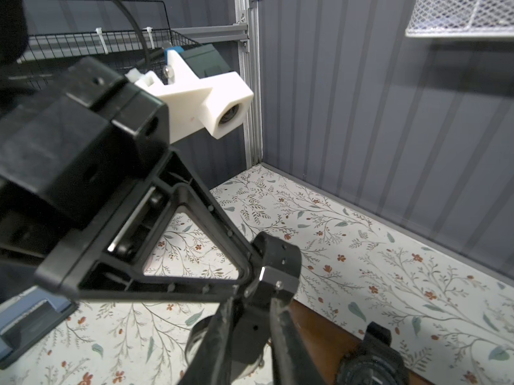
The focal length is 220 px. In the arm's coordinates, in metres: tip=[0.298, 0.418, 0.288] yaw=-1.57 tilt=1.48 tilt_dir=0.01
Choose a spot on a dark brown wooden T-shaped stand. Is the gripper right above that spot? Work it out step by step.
Dark brown wooden T-shaped stand: pixel (328, 341)
Spot straight below the gripper: below the image
Gap right in the image ≈ 0.061 m
Gap up in the image ≈ 0.044 m
Image right, in the arm's axes = (cos(yaw), sin(yaw)) = (cos(-1.57), sin(-1.57)) = (0.001, -1.000)
Image up, in the arm's axes = (-sin(yaw), cos(yaw)) = (1.000, 0.001)
Move = gap right × image right + gap up × image up = 0.061 × (0.001, -1.000) + 0.044 × (1.000, 0.001) = (0.044, -0.061) m
Target = tip + move = (0.298, 0.418) + (0.044, -0.061) = (0.342, 0.357) m
Distance to move = √(0.044² + (-0.061)²) = 0.075 m
Lined up (within 0.02 m)? 0.075 ≥ 0.02, so no
